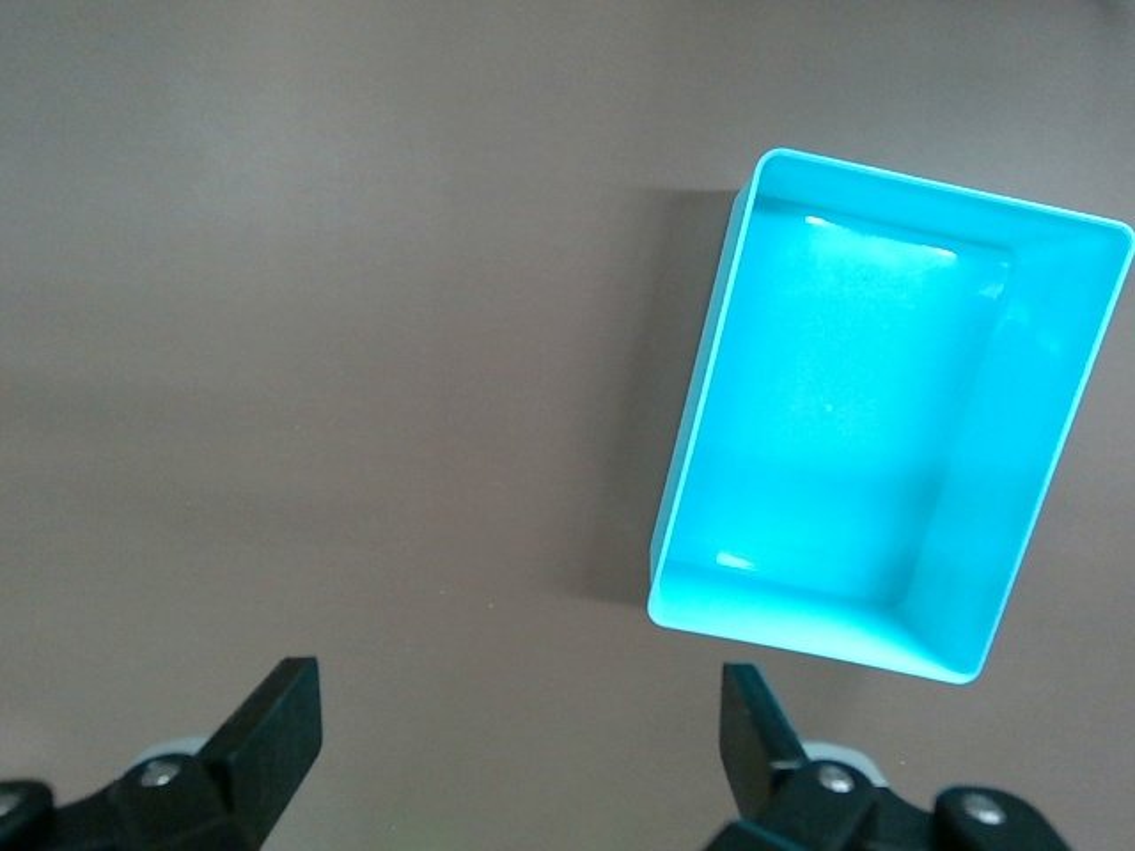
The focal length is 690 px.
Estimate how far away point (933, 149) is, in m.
0.502
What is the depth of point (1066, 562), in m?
0.565
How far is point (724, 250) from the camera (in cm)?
50.0
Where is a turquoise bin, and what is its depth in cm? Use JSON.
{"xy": [905, 327], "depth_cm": 53.1}
